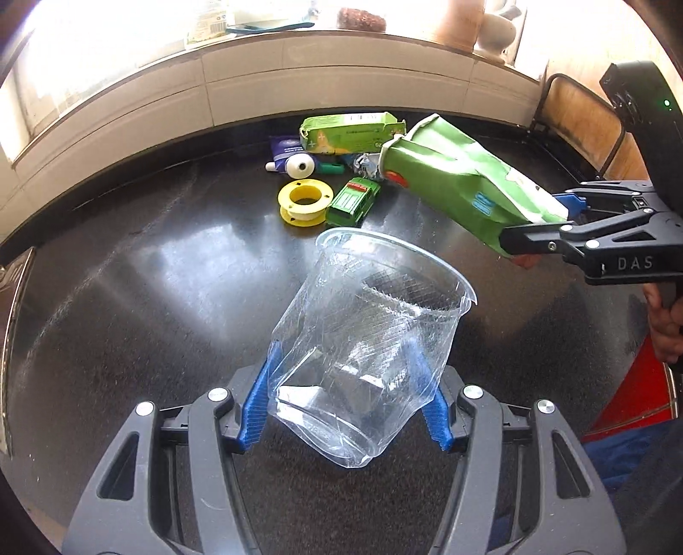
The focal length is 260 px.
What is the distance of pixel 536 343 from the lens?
197 millimetres

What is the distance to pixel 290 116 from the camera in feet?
1.089

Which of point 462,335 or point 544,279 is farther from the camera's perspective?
point 544,279

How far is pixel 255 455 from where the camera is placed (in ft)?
0.466

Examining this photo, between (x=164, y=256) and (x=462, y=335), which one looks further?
(x=164, y=256)

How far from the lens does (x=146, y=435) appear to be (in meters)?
0.048

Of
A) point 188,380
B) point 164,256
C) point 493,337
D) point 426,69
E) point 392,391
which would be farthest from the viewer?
point 426,69

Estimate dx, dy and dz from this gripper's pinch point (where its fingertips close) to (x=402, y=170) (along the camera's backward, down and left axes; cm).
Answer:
(-2.6, -10.3, -3.9)

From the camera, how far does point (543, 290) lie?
23.0 cm

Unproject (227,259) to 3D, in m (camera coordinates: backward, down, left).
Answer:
(-0.229, -0.017, 0.108)

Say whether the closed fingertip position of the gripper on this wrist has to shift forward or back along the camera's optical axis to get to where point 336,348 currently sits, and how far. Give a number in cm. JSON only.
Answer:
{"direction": "back", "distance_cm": 4.5}

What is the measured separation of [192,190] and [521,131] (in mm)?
669

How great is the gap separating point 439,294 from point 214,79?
15.30 inches

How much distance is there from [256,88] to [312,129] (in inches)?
5.28

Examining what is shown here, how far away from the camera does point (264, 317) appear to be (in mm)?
200

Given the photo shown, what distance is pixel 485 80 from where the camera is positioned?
0.336 metres

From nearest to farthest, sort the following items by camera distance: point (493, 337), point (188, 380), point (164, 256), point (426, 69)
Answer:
point (188, 380)
point (493, 337)
point (164, 256)
point (426, 69)

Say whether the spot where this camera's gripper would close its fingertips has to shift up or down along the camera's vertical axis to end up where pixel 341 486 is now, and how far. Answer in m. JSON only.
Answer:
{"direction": "down", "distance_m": 0.105}

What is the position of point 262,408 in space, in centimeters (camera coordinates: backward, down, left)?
(-8.0, 4.6, 2.8)

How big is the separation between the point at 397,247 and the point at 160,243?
26.7cm

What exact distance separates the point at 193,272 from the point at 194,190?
13.5cm

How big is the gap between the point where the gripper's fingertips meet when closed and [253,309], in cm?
10.3

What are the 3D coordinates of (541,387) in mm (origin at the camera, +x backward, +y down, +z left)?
(-172, 100, -181)

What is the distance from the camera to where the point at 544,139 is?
0.423 m

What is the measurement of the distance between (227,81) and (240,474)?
439mm

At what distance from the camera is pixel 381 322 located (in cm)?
8.3

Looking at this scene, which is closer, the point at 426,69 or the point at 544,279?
the point at 544,279
